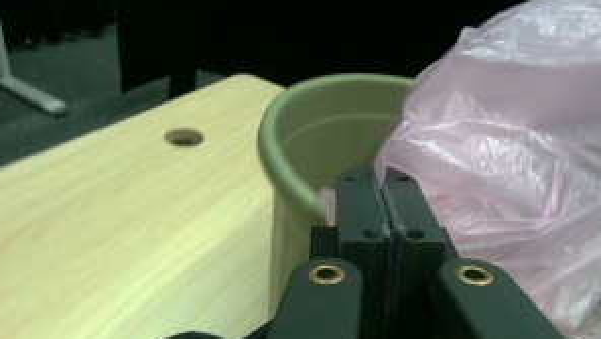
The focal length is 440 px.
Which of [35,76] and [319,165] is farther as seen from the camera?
[35,76]

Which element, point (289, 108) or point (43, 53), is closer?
point (289, 108)

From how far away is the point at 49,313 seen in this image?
1.152 ft

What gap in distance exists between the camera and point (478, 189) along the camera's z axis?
130mm

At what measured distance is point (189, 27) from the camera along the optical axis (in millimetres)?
1735

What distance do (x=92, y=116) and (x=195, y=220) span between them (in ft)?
5.245

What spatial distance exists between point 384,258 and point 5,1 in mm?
2649

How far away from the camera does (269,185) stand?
0.537 meters

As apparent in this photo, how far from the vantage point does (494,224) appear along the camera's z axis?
0.414 ft

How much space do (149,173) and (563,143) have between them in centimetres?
45.6

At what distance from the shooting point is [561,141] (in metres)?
0.147

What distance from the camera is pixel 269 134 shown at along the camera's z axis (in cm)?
23.3

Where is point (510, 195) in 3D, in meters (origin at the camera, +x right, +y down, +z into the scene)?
(0.064, 0.008, 0.130)

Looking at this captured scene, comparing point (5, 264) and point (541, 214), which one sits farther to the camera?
point (5, 264)

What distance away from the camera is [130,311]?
36.2cm

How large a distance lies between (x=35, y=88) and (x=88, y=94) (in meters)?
0.213

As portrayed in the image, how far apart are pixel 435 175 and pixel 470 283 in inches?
2.55

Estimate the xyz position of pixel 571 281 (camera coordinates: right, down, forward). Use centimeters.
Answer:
(7.5, 3.1, 11.6)

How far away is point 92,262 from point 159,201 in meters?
0.101

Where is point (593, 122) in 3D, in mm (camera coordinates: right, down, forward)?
(104, -17, 148)

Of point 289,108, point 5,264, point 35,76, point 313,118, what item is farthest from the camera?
point 35,76

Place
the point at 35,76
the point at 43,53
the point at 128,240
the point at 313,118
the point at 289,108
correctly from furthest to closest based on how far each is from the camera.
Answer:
the point at 43,53, the point at 35,76, the point at 128,240, the point at 313,118, the point at 289,108

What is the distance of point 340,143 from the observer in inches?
13.42
